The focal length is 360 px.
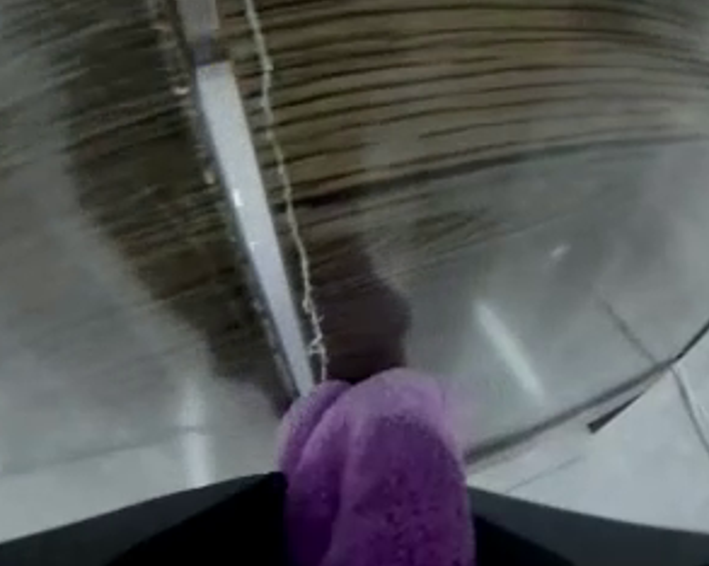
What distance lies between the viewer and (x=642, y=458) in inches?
17.45

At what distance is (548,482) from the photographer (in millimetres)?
439

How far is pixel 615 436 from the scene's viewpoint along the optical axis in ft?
1.54

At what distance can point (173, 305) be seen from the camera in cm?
14.6

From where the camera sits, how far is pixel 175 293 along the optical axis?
0.474 ft

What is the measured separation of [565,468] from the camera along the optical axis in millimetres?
449
